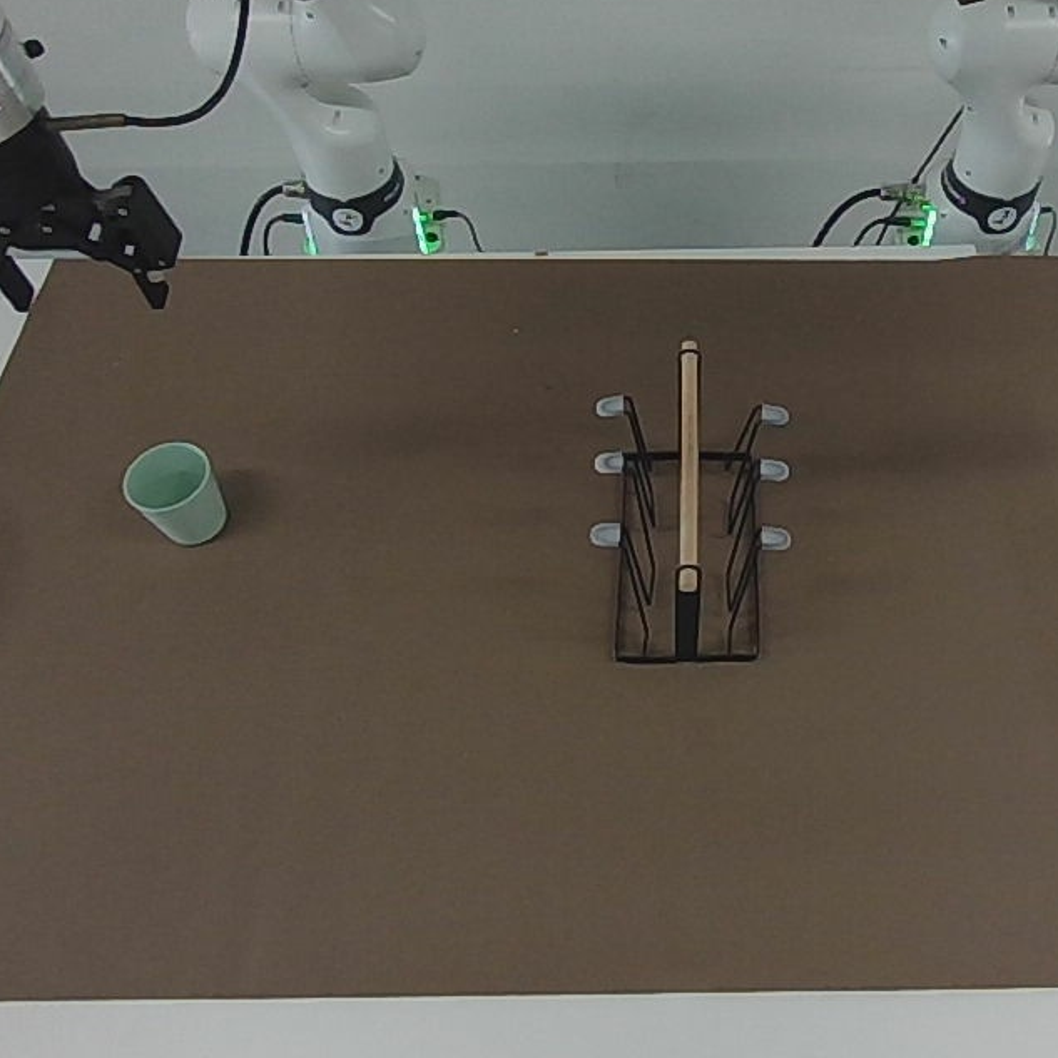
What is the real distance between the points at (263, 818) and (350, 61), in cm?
76.6
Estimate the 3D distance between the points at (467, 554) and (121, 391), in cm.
44.4
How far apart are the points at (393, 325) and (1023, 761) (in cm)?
80.6
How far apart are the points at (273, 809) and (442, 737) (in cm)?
14.7
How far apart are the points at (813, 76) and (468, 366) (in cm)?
95.4
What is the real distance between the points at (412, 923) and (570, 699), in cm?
21.9
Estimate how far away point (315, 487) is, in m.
1.04
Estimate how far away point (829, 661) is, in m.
0.95
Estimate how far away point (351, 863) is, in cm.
83.8
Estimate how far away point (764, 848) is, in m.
0.85
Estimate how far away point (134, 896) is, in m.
0.82
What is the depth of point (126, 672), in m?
0.93
